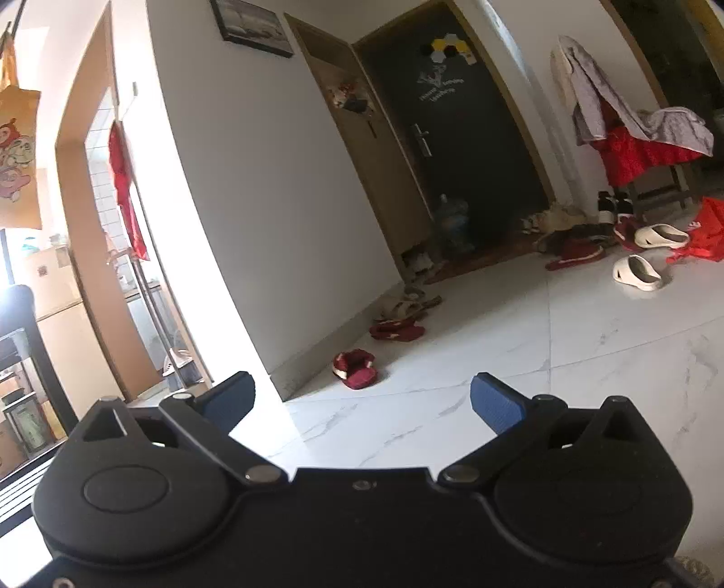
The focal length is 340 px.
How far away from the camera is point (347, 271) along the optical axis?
4.706 ft

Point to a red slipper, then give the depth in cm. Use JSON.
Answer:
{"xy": [355, 369], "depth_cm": 96.3}

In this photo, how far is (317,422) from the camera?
2.541ft

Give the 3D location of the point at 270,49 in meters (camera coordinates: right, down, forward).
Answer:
(-0.473, -1.281, 1.321)

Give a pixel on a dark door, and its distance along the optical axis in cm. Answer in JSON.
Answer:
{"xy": [457, 136], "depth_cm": 226.7}

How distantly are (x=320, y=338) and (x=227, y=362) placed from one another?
347 mm

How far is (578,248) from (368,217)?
1025 millimetres

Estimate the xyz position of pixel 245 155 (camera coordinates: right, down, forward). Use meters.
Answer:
(-0.435, -0.533, 1.112)

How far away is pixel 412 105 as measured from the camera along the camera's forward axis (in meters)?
2.355

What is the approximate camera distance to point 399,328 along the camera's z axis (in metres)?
1.179

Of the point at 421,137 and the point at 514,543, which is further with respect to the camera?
the point at 421,137

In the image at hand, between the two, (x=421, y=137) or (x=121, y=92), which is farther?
(x=421, y=137)

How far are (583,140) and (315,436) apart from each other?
4.458ft

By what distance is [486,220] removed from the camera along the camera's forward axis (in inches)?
93.04

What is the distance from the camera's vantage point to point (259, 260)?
1.078 m

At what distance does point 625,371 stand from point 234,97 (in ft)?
4.928

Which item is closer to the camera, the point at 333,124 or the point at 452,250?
the point at 333,124

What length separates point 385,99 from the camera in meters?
2.376

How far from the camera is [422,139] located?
7.924ft
